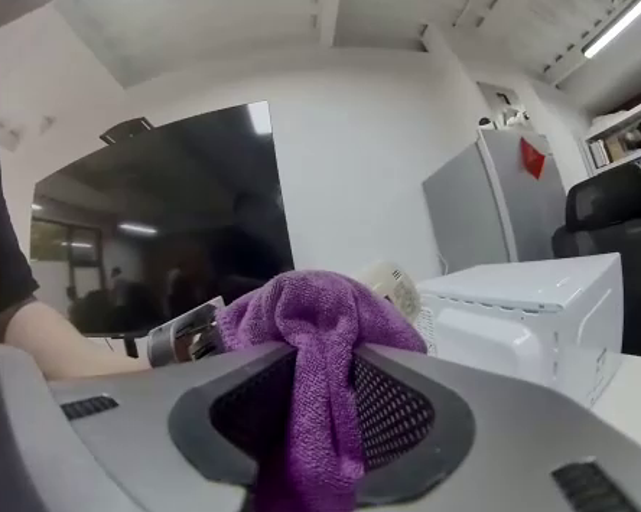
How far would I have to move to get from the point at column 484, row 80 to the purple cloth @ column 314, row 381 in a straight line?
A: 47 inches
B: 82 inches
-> B: 82 inches
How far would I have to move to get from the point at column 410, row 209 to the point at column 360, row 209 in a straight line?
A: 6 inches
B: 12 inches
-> B: 12 inches
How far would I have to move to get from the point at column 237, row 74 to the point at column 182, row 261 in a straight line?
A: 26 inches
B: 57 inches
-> B: 57 inches
